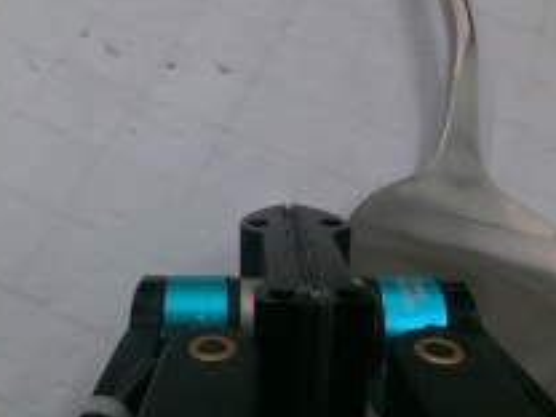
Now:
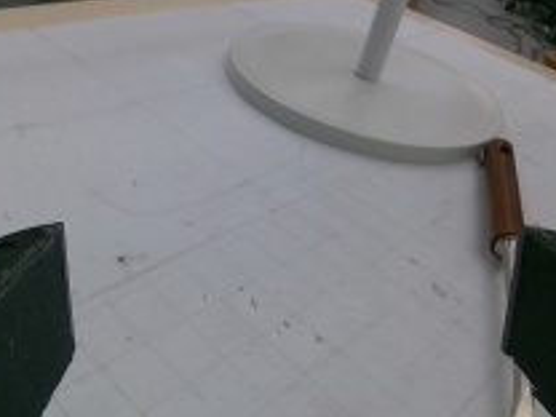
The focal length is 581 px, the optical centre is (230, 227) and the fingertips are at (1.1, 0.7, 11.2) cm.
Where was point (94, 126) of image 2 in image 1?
out of view
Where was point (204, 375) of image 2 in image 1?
[80, 189]
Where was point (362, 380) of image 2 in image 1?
[302, 107]
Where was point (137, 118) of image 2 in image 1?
out of view
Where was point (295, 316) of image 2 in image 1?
[179, 48]
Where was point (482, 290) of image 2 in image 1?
out of view
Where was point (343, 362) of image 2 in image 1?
[268, 91]
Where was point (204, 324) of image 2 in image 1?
[50, 111]
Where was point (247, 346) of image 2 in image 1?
[126, 119]
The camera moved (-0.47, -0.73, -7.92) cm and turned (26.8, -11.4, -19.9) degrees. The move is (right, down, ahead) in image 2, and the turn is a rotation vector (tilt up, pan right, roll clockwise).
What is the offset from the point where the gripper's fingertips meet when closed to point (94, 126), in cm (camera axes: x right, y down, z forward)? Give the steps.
In image 1: out of view, so can't triangulate
Depth by eye: about 33.3 cm
Right of the camera = (x - centre x) * depth / focal length = (94 - 230) * 33.3 / 581 = -7.8 cm
Down from the camera = (y - centre y) * depth / focal length = (126 - 227) * 33.3 / 581 = -5.8 cm
From the fingertips = (right, down, depth) - fingertips = (-7.8, -5.8, 33.3) - (1.1, 0.7, 11.2) = (-8.9, -6.5, 22.1) cm
Between the fingers? no
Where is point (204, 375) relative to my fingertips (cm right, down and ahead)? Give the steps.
In image 1: (80, 189)
Lens distortion: small
Corrected for the turn = (80, 189) rotated by (-26.8, 11.4, 19.9) degrees = (167, 434)
Disparity in y = 434 - 375 = 59 px
Pixels from centre = 434 - 227 = 207 px
Depth = (focal length * move down - pixels from centre * move ahead) / disparity = (581 * (-0.73) - 207 * (-7.92)) / 59 = (-424.13 - (-1639.44)) / 59 = 1215.31 / 59 = 20.6 cm
Right of the camera = (x - centre x) * depth / focal length = (204 - 230) * 20.6 / 581 = -0.9 cm
Down from the camera = (y - centre y) * depth / focal length = (375 - 227) * 20.6 / 581 = 5.2 cm
From the fingertips = (right, down, depth) - fingertips = (-0.9, 5.2, 20.6) - (1.1, 0.7, 11.2) = (-2.0, 4.5, 9.4) cm
Between the fingers? no
